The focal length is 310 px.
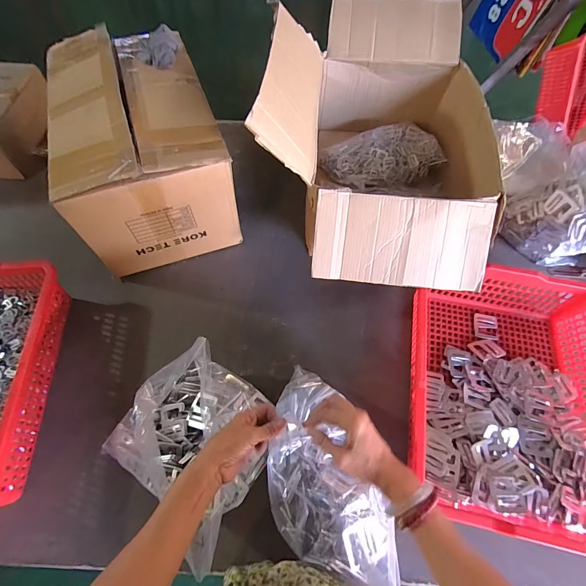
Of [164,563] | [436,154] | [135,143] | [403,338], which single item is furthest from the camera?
[436,154]

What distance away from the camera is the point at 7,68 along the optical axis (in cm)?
90.7

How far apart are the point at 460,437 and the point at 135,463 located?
0.603m

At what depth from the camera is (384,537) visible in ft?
1.573

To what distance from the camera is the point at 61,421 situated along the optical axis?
2.107 feet

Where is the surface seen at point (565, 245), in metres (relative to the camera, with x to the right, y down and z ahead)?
(0.635, -0.112, 0.745)

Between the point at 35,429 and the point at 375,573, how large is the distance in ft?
2.163

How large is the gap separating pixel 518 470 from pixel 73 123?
1.130m

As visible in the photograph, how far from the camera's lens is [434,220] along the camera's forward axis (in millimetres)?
635

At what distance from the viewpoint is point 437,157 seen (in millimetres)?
918

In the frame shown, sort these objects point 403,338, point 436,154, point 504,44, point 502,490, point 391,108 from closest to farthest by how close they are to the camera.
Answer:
point 502,490, point 403,338, point 436,154, point 391,108, point 504,44

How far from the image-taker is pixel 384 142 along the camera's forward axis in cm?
92.3

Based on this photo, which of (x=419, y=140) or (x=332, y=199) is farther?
(x=419, y=140)

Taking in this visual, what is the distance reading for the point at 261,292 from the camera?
0.780m

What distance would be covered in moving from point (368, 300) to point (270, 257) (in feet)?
0.907

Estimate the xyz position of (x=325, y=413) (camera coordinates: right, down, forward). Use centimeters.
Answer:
(4.2, 15.7, 41.5)

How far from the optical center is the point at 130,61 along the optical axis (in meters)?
0.770

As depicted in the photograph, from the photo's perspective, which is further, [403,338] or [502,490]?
[403,338]

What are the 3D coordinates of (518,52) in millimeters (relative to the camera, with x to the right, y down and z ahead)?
(1013, -1081, 1422)

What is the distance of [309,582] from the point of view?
402 millimetres

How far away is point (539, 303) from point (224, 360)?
72.0 centimetres

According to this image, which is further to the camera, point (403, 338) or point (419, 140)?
point (419, 140)

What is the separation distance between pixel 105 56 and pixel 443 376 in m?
1.064
